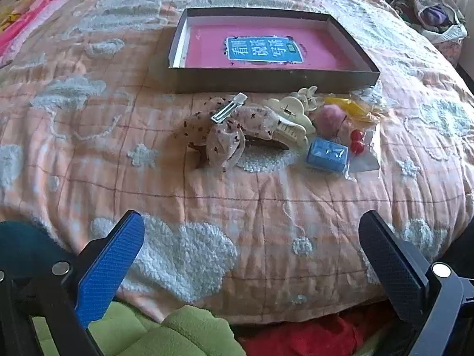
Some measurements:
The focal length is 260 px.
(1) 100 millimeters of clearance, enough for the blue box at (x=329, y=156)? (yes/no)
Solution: yes
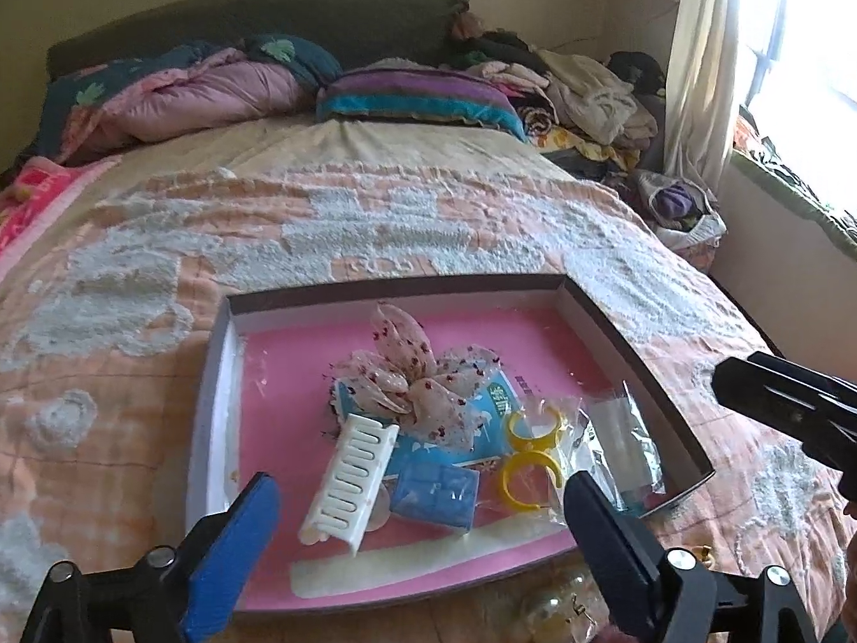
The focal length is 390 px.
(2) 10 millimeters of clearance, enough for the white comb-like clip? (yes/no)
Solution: no
